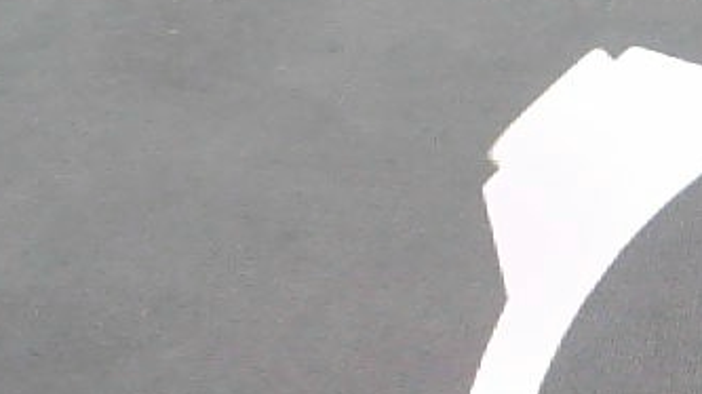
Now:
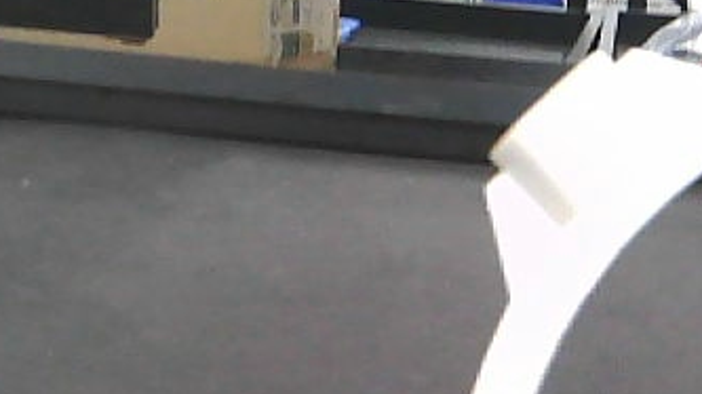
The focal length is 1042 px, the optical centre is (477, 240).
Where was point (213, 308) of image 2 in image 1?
[410, 87]
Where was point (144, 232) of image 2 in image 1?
[331, 8]
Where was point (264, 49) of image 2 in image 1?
out of view
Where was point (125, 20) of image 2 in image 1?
out of view
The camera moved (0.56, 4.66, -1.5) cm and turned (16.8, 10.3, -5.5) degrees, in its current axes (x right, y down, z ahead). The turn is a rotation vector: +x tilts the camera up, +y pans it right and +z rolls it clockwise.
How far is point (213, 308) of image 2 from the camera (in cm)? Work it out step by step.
In image 1: (410, 87)
Lens distortion: small
With the camera's turn undone = (410, 87) rotated by (-16.8, -10.3, 5.5) degrees = (217, 380)
Parallax in y = 380 - 308 = 72 px
Pixels from centre = 380 - 240 = 140 px
Depth = (focal length · move down - pixels from centre · move ahead) / parallax = (1042 · 4.66 - 140 · (-1.5)) / 72 = (4855.72 - (-210)) / 72 = 5065.72 / 72 = 70.4 cm
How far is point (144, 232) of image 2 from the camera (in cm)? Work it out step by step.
In image 1: (331, 8)
Lens distortion: small
With the camera's turn undone = (331, 8) rotated by (-16.8, -10.3, 5.5) degrees = (147, 292)
Parallax in y = 292 - 232 = 60 px
Pixels from centre = 292 - 240 = 52 px
Depth = (focal length · move down - pixels from centre · move ahead) / parallax = (1042 · 4.66 - 52 · (-1.5)) / 60 = (4855.72 - (-78)) / 60 = 4933.72 / 60 = 82.2 cm
